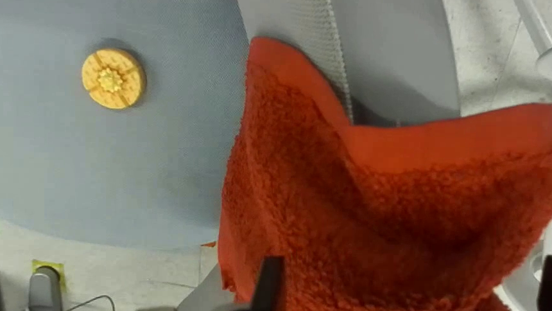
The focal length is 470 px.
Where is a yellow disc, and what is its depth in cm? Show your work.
Pixel: (112, 78)
Edge pixels: (81, 79), (145, 79)
Apparent size = 145 − 81 = 64 px
True size ≈ 7.7 cm
Depth = focal length × true size ÷ apparent size = 470 × 7.7 ÷ 64 = 56.5 cm
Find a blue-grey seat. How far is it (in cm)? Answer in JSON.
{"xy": [133, 185], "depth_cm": 67.2}
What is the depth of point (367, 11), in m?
0.175
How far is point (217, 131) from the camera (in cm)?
65.1
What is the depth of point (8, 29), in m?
0.578
